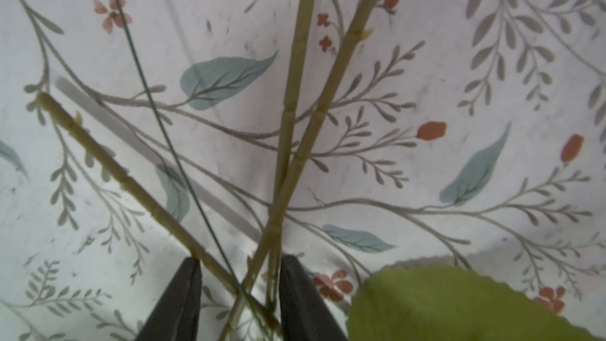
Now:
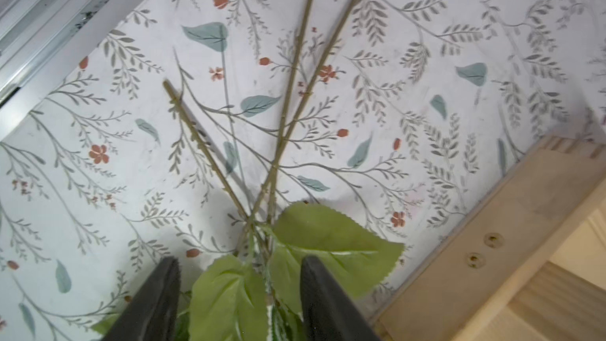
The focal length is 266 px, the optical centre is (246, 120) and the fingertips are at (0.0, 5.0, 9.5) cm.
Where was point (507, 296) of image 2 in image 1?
out of view
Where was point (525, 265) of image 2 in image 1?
out of view
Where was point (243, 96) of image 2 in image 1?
[184, 63]
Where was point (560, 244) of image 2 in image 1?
out of view
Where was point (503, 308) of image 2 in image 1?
out of view
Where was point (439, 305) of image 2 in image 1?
out of view
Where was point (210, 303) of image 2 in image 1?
out of view
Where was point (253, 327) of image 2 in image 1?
out of view
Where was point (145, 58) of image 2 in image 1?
out of view
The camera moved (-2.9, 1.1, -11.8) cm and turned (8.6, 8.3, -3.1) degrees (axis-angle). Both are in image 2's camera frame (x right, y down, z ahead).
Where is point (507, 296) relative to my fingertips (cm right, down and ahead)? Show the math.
Same point in image 1: out of view, so can't triangulate
Estimated depth ≈ 18.9 cm
Right of the camera ≈ 18.7 cm
Down from the camera ≈ 11.8 cm
From the fingertips = (right, down, depth) − fingertips = (18.7, 11.8, 18.9) − (0.0, 5.0, 9.5) = (18.7, 6.8, 9.4) cm
Between the fingers? no
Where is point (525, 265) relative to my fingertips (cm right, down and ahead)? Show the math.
Same point in image 1: out of view, so can't triangulate
Estimated depth ≈ 19.0 cm
Right of the camera ≈ 20.1 cm
Down from the camera ≈ 9.7 cm
From the fingertips = (right, down, depth) − fingertips = (20.1, 9.7, 19.0) − (0.0, 5.0, 9.5) = (20.1, 4.7, 9.5) cm
Between the fingers? no
